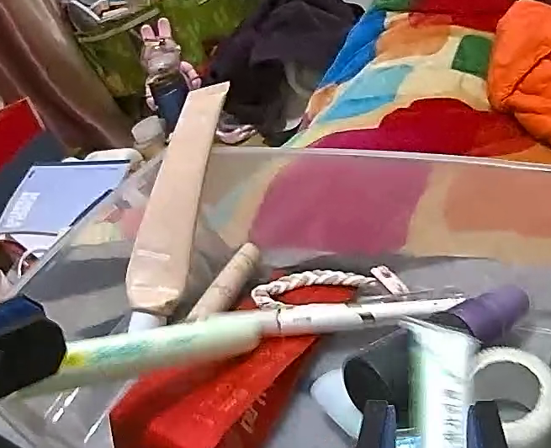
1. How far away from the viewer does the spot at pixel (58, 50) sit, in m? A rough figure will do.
1.75 metres
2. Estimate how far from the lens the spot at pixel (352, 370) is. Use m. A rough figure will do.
0.17 metres
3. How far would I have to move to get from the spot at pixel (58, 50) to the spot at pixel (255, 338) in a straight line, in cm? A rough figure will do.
187 centimetres
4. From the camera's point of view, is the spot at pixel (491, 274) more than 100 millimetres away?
yes
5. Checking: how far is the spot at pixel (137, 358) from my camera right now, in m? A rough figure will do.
0.19 metres
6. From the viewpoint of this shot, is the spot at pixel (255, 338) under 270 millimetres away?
yes
